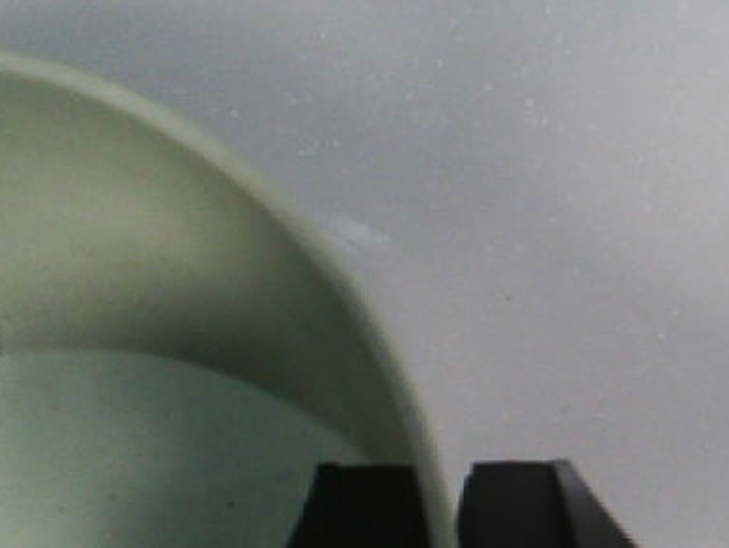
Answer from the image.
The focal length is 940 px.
The distance between the lens and the point at x=355, y=277 is 16.6 cm.
The distance between the lens and the point at x=542, y=400 is 15.9 cm.
The distance between the lens and the point at x=144, y=438 is 15.9 cm.
The distance between the lens and the point at x=128, y=430 is 16.0 cm.
